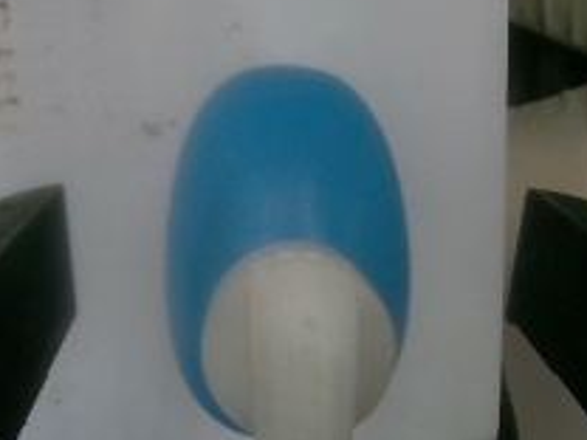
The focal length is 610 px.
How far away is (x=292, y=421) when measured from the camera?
0.324 ft

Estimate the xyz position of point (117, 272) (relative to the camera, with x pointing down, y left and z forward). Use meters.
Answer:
(0.025, 0.085, 0.287)

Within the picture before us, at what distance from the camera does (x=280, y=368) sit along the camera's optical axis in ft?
0.317

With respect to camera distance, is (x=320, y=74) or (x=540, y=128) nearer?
(x=320, y=74)

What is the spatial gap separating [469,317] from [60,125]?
21.4 cm

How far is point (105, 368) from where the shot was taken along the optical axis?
0.971ft

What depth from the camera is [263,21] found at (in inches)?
10.63

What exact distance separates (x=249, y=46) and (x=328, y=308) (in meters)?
0.197

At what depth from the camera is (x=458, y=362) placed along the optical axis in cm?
31.0

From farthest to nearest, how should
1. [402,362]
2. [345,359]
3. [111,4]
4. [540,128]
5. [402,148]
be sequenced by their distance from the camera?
[540,128], [402,362], [402,148], [111,4], [345,359]

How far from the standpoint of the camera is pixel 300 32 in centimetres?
27.2

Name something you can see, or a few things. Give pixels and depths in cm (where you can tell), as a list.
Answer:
- bottle [286, 190]
- white cap [300, 359]: 9.6 cm

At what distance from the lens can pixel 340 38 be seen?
274 millimetres

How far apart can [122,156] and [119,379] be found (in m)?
0.110

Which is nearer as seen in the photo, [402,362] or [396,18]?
[396,18]

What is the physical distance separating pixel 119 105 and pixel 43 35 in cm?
4.6

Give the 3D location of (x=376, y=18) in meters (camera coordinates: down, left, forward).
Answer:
(-0.090, -0.036, 0.274)

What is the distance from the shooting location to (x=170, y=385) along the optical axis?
0.986 feet
